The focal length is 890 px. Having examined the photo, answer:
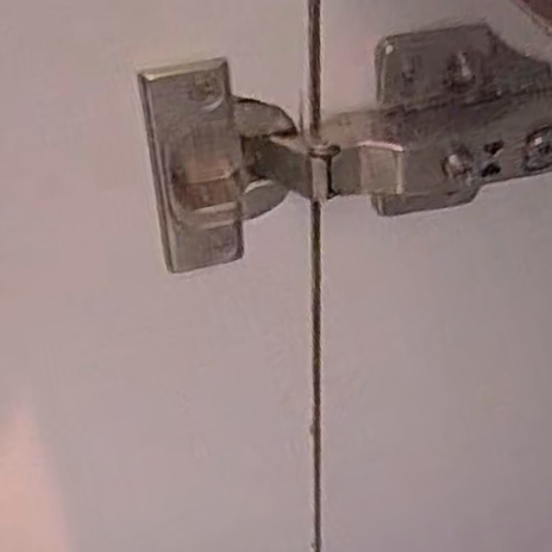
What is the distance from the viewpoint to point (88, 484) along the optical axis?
1.078 ft

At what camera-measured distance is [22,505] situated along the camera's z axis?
317 millimetres

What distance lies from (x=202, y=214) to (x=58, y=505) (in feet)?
0.47

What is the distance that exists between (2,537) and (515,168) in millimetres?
223

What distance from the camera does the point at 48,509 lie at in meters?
0.32

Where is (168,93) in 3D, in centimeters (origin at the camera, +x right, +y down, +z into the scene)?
(-2.6, -4.5, 21.8)

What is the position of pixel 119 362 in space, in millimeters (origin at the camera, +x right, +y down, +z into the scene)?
(-54, 30, 302)

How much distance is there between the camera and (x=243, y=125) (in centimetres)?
22.9

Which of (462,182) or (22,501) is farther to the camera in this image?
(22,501)

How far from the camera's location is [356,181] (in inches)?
9.17

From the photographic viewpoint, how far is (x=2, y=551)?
325mm

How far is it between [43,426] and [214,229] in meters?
0.11

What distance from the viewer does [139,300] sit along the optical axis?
0.29 m

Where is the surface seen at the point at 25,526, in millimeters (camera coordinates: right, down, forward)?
(-92, 92, 323)

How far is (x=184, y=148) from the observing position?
22.9 centimetres

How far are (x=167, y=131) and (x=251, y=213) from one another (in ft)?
0.12

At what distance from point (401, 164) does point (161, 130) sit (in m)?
0.06

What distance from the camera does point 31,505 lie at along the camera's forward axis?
0.32m

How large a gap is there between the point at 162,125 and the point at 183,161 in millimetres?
12
